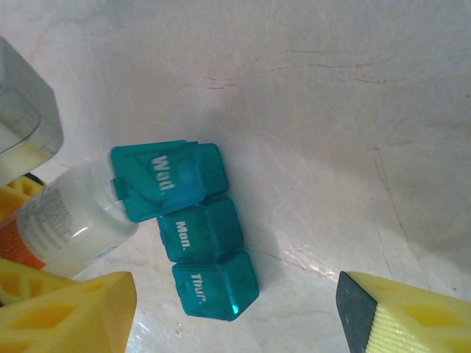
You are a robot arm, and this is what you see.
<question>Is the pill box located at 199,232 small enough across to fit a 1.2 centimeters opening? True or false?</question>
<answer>false</answer>
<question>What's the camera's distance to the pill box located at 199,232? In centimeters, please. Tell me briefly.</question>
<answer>Measured from the camera, the pill box located at 199,232 is 13.6 centimeters away.</answer>
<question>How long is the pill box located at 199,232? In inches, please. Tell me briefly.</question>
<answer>The actual length of the pill box located at 199,232 is close to 1.6 inches.</answer>
